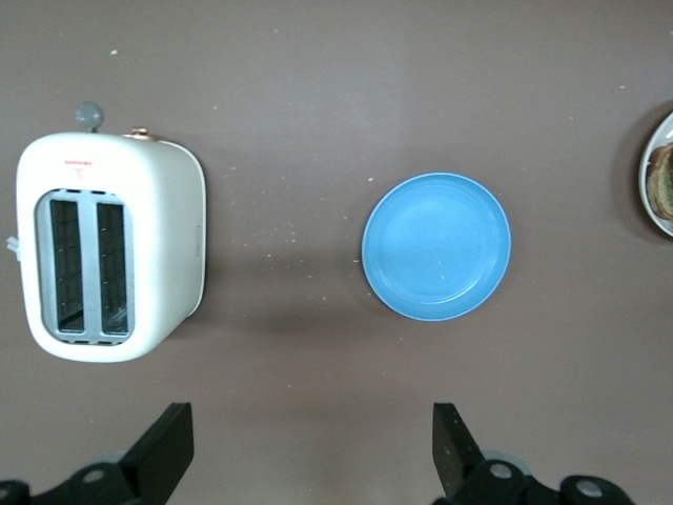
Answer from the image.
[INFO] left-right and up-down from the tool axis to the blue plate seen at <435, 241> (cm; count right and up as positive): [13.9, 4.9]
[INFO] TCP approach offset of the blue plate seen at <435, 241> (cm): 39.3
